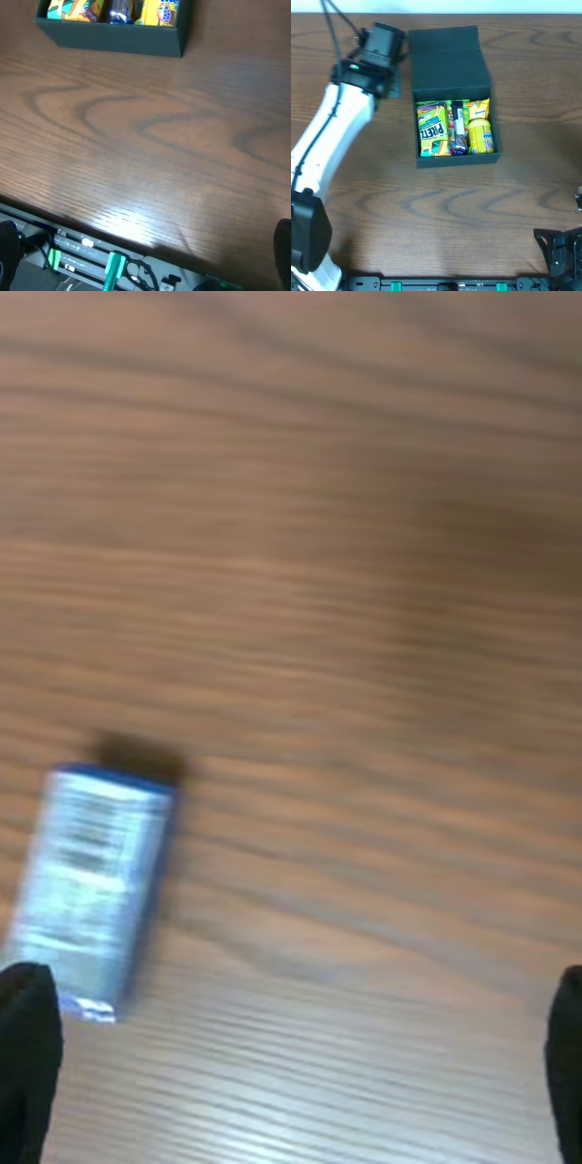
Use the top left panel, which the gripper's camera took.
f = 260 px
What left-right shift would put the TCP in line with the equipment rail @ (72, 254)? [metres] Close to 0.098 metres left.
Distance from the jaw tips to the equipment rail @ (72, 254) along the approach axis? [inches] Still 7.6 inches.
